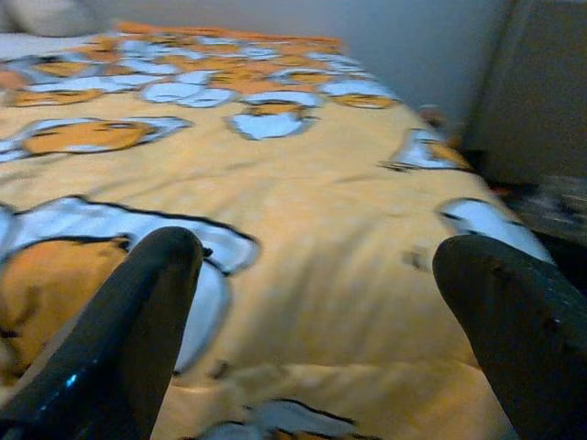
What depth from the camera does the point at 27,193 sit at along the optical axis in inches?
14.96

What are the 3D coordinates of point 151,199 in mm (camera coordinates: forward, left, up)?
(384, 147, 18)

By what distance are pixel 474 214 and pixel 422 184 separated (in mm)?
68

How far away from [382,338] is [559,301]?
0.334 metres

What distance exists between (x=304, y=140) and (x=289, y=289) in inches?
9.54

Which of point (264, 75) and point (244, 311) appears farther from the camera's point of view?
point (264, 75)

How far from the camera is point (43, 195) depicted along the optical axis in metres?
0.380

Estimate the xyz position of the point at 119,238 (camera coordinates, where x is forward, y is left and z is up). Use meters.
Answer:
(0.344, 0.162, -0.021)

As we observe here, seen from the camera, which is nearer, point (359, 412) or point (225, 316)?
point (225, 316)

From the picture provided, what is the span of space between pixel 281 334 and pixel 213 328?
2.55 inches

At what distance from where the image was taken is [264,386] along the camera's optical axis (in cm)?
37.3

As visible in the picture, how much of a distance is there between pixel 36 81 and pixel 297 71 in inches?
21.44

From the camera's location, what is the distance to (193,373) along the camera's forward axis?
13.39 inches

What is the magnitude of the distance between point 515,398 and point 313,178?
1.207 feet

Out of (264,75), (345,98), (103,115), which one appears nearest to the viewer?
(103,115)

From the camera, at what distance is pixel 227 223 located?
36.8 cm

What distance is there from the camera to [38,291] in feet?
1.077

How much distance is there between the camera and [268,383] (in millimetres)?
374

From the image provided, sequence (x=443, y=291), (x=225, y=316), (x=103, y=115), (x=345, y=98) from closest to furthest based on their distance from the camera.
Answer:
1. (x=443, y=291)
2. (x=225, y=316)
3. (x=103, y=115)
4. (x=345, y=98)

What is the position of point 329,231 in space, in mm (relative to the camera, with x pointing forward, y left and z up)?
(368, -36, -15)

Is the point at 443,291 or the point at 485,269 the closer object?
the point at 485,269

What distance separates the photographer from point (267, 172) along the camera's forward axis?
434 millimetres

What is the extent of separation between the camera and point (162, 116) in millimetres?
569
